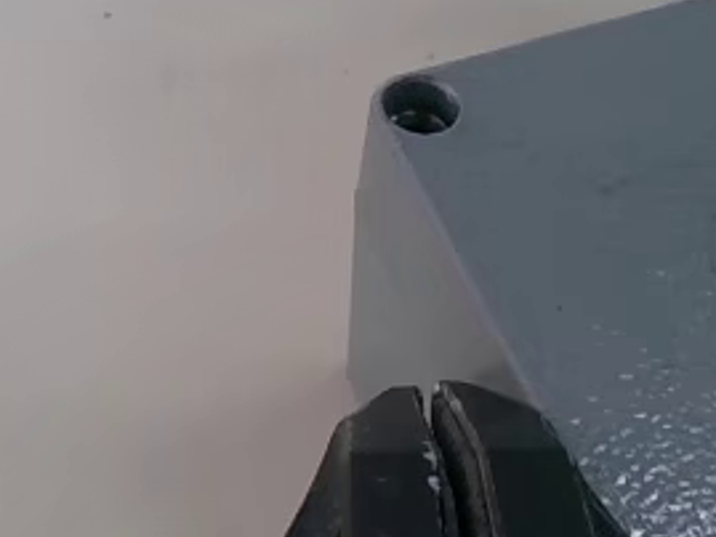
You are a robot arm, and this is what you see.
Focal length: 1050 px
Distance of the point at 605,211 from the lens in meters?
0.105
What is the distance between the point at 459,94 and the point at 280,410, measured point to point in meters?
0.060
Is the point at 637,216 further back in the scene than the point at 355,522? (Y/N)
Y
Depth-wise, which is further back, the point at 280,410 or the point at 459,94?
point at 280,410
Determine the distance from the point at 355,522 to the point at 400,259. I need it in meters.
0.046
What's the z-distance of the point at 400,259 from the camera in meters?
0.114
